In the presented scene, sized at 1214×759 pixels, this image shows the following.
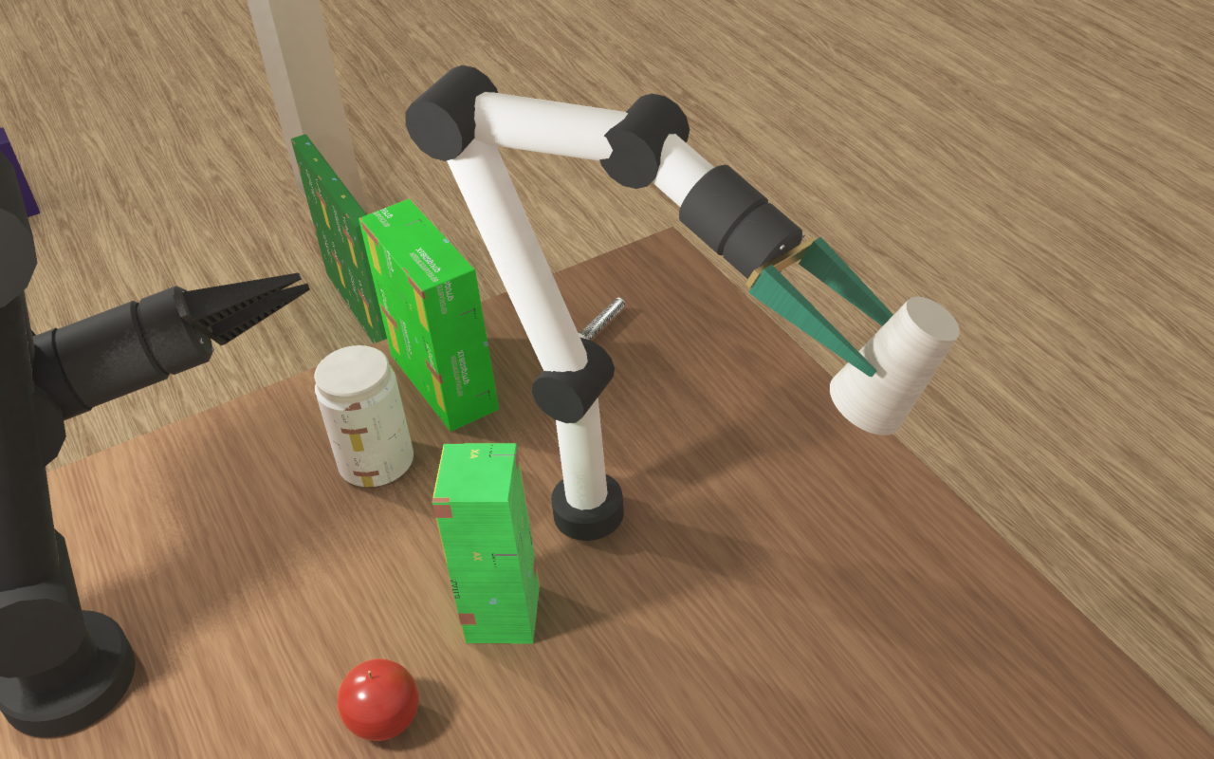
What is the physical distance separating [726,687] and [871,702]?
0.444 feet

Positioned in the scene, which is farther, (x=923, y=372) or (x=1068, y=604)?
(x=1068, y=604)

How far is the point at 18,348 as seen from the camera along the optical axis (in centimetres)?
102.5

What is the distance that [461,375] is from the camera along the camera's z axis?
1477 mm

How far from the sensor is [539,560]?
1.370m

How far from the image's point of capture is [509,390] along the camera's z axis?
61.62 inches

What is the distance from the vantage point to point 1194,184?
3.138m

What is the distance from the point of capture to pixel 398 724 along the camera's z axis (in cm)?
119.2

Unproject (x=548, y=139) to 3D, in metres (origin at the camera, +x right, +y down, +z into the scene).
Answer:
(-0.050, -0.204, 1.110)

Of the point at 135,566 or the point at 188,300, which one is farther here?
the point at 135,566

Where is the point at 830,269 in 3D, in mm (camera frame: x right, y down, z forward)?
(189, -93, 1104)

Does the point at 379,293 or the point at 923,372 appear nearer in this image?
the point at 923,372

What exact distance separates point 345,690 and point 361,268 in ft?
5.251

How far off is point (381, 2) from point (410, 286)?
2.971m

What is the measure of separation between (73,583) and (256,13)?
82.34 inches

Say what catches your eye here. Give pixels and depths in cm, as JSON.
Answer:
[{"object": "bolt", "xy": [602, 319], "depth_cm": 162.2}]

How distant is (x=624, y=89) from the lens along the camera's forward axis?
3637 millimetres

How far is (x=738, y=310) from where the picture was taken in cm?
164.6
